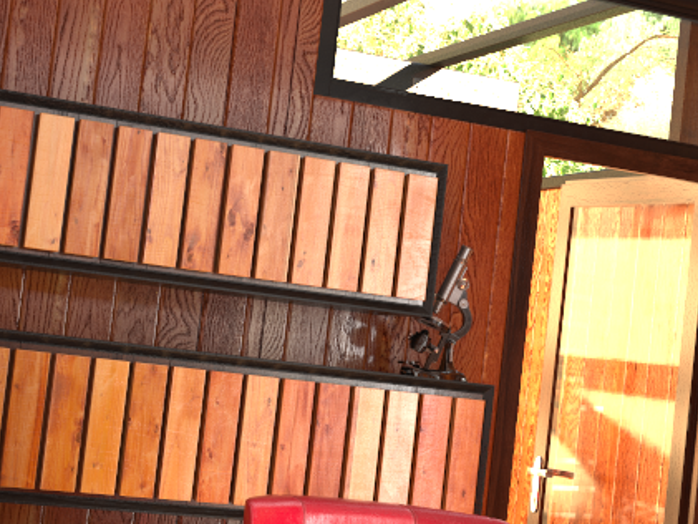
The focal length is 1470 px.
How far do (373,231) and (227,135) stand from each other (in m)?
0.44

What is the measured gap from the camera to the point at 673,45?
4.44 metres

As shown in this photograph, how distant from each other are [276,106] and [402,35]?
439 mm

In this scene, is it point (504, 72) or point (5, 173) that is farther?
point (504, 72)

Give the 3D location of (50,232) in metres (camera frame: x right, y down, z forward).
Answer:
(-0.68, -0.07, 3.31)

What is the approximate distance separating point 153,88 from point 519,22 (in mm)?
1115

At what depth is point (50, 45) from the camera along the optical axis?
11.9ft

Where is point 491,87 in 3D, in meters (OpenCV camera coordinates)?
(0.40, -0.49, 4.18)

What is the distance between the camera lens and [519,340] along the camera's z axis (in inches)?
164

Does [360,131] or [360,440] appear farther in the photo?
[360,131]

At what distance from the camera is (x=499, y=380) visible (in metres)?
4.15

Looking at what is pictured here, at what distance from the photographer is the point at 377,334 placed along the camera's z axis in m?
3.99

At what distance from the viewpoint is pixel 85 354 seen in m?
3.37

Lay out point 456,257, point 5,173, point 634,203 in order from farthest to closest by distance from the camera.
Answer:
point 634,203, point 456,257, point 5,173

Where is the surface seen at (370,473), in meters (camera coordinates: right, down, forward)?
(0.05, 0.52, 3.63)

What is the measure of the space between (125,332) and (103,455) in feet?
1.45

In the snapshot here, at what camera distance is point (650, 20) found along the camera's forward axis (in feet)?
14.4

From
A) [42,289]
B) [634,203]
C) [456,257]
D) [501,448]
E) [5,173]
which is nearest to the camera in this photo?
[5,173]

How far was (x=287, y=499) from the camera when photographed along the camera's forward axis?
2.74 metres

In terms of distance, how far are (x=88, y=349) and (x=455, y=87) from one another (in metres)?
1.36

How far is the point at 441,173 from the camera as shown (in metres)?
3.75

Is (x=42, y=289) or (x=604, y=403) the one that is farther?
(x=604, y=403)

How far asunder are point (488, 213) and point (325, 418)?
879 mm
